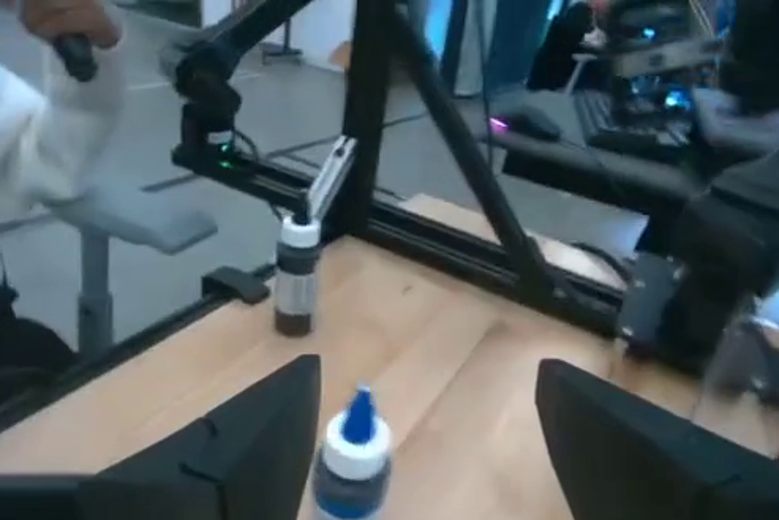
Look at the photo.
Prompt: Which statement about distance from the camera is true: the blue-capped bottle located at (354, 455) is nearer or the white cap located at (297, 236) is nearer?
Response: The blue-capped bottle is nearer

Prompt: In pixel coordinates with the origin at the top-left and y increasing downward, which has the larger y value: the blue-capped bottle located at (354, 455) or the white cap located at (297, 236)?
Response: The blue-capped bottle

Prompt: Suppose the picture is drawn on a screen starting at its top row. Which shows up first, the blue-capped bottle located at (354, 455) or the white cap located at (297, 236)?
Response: The white cap

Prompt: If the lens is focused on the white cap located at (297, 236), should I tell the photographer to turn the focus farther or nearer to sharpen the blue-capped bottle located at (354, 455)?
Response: Nearer

